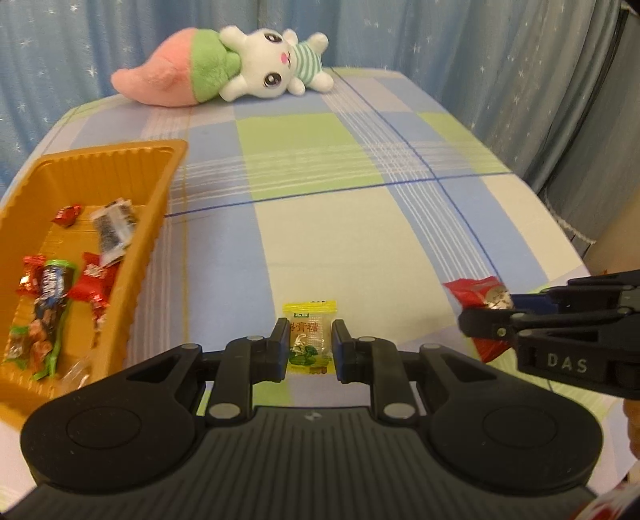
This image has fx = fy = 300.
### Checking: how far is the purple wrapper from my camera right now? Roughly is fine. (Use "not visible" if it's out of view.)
not visible

### is the red candy at [475, 289] further away than 4.9 inches from cam
(Use "not visible" if it's out of view.)
yes

### What depth does the camera see the yellow candy at? Roughly is fine. (Use "not visible" if it's out of view.)
6 inches

### distance from camera to the spot at [293, 260]? Roughly is fine.
10 inches

